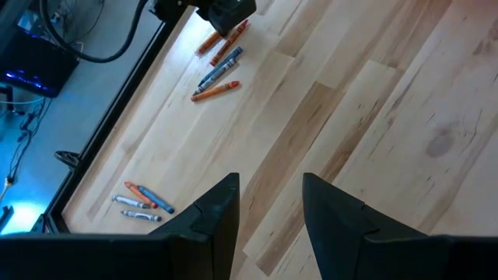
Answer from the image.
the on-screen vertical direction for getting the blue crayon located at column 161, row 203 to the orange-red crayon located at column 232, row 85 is up
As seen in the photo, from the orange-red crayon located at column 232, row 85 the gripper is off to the right.
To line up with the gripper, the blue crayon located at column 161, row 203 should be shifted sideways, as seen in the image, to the right.
